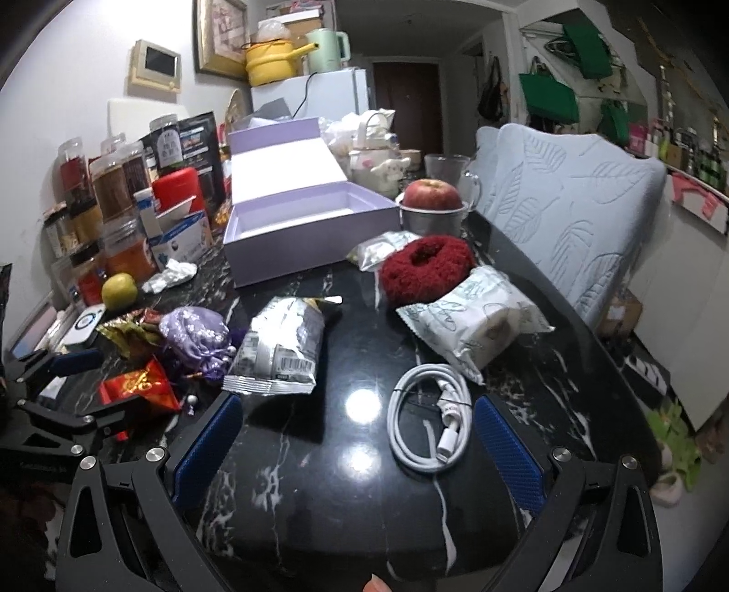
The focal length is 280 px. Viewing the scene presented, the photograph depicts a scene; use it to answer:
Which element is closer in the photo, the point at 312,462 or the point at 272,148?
the point at 312,462

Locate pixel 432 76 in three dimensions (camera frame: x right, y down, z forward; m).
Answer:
(0.999, -3.187, 2.725)

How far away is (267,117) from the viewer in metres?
0.642

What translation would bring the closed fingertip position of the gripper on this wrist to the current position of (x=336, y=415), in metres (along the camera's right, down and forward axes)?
(-0.015, 0.031, 0.041)

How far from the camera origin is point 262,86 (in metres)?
0.883

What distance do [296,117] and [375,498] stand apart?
1299 millimetres

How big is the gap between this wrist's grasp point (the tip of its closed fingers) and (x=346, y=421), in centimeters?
5.0

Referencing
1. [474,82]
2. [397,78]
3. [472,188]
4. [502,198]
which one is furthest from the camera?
[397,78]

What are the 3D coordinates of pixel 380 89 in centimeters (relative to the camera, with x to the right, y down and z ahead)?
(30.0, -300.5, 294.5)

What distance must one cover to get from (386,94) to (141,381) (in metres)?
4.149

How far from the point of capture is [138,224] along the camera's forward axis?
31.9 cm

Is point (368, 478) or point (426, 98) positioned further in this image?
point (426, 98)

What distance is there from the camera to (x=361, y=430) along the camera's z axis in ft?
0.527

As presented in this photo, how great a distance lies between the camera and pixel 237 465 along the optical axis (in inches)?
5.55

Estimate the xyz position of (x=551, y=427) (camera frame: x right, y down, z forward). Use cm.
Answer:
(12.6, 7.6, 14.0)

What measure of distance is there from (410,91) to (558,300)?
402.1 cm

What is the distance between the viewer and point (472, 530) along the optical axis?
0.331 ft

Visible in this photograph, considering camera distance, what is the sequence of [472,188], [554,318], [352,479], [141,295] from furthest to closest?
1. [472,188]
2. [141,295]
3. [554,318]
4. [352,479]

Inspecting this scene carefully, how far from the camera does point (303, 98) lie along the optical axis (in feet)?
3.054

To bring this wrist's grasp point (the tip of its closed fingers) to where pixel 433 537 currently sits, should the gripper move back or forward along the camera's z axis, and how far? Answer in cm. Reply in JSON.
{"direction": "back", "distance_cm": 2.7}

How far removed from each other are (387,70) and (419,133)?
3.480ft

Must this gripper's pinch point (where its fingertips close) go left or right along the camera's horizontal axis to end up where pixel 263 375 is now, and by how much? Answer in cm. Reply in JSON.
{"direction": "left", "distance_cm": 6.0}

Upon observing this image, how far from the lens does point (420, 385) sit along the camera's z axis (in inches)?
7.21

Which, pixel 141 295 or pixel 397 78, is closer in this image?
pixel 141 295

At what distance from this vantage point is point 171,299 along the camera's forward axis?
0.311 m

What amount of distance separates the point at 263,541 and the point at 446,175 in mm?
482

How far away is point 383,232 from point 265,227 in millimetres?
248
